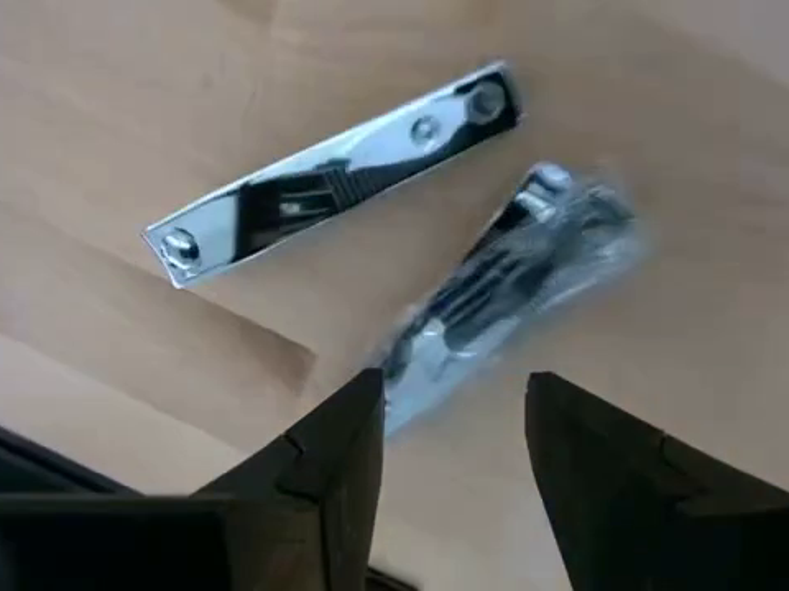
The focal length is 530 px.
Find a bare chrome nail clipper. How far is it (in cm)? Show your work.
Pixel: (336, 171)
Edge pixels: (160, 261), (510, 86)
Apparent size = sqrt((510 - 160)^2 + (261 - 86)^2) = 391 px
Physical size: about 7.8 cm
Distance from the camera = focal length * physical size / apparent size = 530 * 7.8 / 391 = 10.6 cm
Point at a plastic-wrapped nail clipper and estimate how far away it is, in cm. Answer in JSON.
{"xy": [505, 286], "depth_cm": 10.6}
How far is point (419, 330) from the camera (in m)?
0.115
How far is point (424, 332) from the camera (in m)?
0.115
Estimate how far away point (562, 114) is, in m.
0.093
